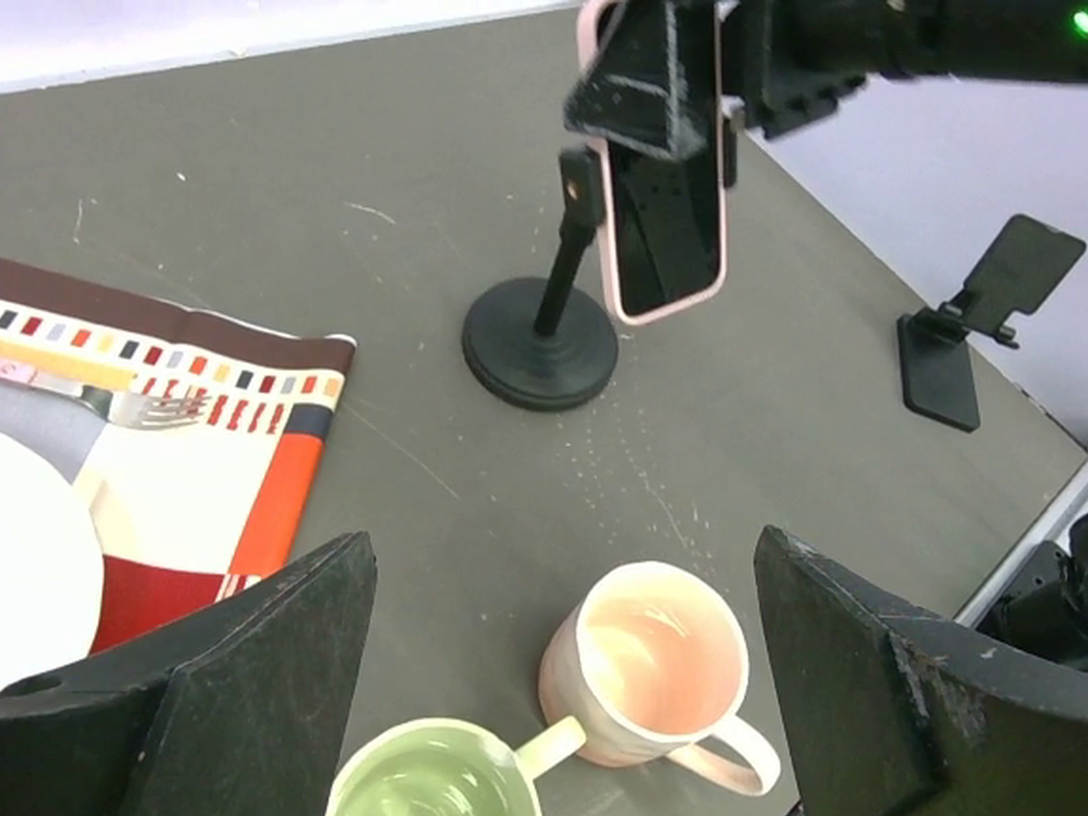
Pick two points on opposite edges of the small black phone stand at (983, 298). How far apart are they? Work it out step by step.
Actual size ≈ 16.8 cm
Endpoints: (916, 410), (1031, 220)
Size in pixels = √((1031 − 916)² + (410 − 220)²) = 222 px
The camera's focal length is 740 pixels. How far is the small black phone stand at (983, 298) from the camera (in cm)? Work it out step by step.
Depth = focal length × actual size ÷ size in pixels = 740 × 16.8 ÷ 222 = 56.0 cm
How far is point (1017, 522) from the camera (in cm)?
59.5
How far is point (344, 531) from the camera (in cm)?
43.0
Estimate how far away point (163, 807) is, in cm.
7.3
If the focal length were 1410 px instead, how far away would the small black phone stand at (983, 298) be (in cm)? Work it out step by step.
Depth = focal length × actual size ÷ size in pixels = 1410 × 16.8 ÷ 222 = 106.7 cm
